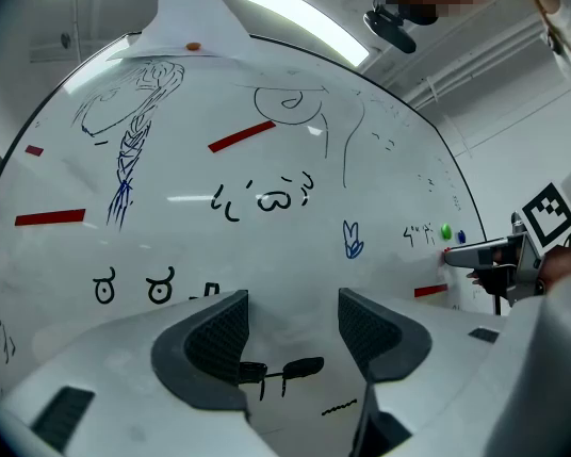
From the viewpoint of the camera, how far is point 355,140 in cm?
20.1

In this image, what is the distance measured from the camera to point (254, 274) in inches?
4.47

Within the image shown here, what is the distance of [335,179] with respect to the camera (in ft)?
0.537

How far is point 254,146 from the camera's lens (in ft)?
0.472

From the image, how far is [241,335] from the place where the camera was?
83 millimetres

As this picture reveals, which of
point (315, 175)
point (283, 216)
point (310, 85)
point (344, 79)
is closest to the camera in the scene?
point (283, 216)

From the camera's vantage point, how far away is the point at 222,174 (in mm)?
126

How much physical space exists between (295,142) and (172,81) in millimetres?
190

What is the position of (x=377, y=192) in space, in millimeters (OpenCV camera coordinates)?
(116, -44, 181)

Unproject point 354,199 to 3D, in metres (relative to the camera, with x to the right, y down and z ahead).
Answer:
(0.075, -0.031, 0.164)

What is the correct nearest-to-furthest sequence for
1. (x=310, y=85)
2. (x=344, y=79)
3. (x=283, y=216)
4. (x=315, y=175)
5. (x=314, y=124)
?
(x=283, y=216), (x=315, y=175), (x=314, y=124), (x=310, y=85), (x=344, y=79)

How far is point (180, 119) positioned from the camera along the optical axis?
0.127m

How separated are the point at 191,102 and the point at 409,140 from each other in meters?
0.432

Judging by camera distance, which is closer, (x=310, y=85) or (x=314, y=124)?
(x=314, y=124)

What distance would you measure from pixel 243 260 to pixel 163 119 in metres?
0.163

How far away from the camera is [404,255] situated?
0.166m

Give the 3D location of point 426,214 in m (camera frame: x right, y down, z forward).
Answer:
(0.230, -0.018, 0.210)

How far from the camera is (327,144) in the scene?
0.177 meters

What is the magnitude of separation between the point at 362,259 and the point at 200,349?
143mm

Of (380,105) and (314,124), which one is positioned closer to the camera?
(314,124)

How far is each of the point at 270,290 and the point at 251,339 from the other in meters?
0.037

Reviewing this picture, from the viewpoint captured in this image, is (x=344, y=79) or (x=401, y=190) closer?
(x=401, y=190)

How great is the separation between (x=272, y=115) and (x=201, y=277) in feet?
0.602
